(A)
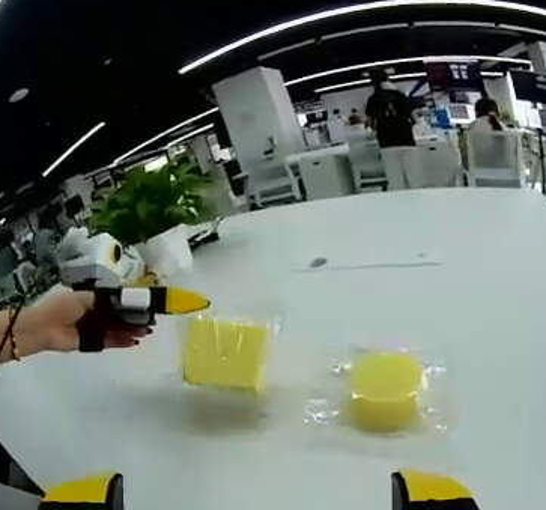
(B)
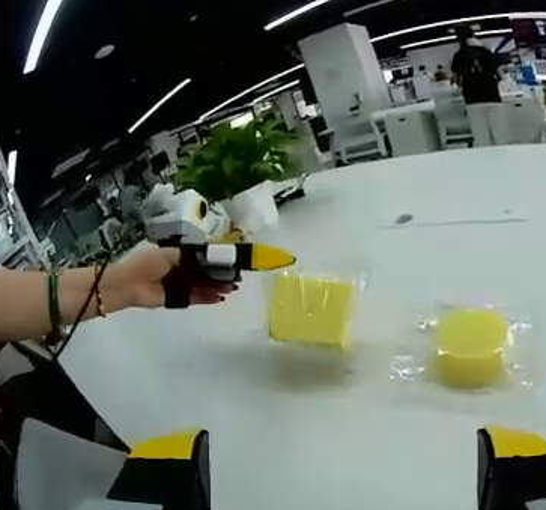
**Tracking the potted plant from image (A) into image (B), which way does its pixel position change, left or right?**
right

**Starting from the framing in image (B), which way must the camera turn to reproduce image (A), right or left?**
right

